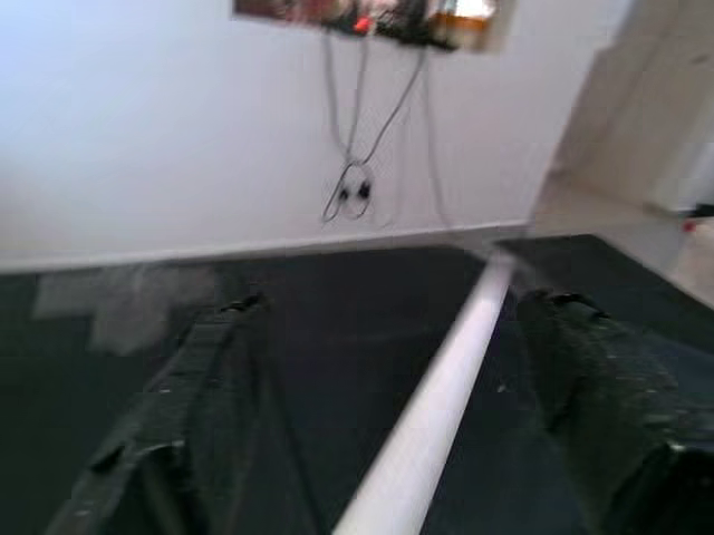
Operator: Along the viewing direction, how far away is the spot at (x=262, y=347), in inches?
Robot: 3.8 inches.
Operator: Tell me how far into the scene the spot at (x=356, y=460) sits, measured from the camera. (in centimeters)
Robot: 31.4 centimeters.
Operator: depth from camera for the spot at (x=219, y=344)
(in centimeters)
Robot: 7.6 centimeters.
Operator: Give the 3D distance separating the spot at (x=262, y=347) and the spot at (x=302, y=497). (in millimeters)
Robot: 231 millimeters.
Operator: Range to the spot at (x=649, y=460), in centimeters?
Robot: 6.0 centimeters.
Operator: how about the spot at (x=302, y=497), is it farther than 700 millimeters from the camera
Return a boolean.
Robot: False
